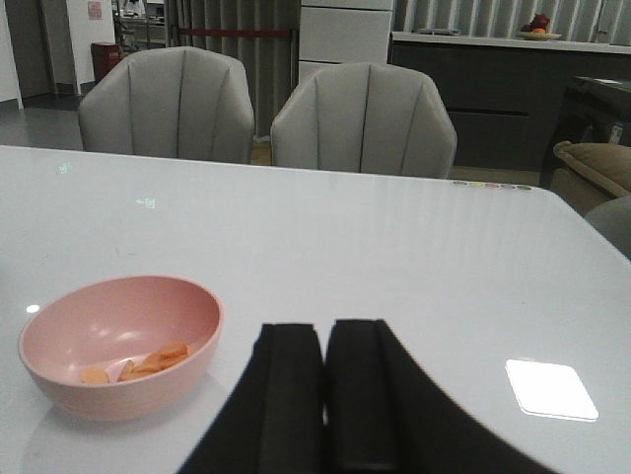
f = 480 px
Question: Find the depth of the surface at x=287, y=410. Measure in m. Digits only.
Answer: 0.080

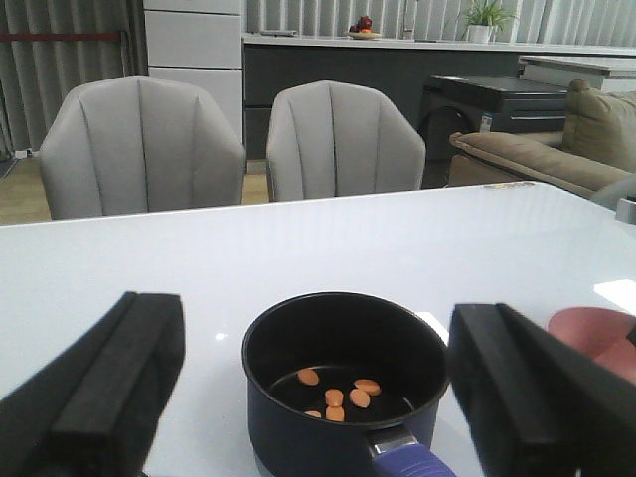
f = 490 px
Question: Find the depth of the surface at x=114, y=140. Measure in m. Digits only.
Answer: 1.229

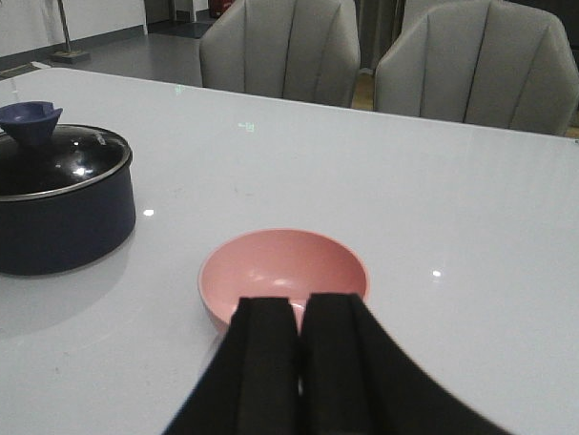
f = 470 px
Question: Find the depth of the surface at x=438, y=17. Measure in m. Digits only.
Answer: 1.193

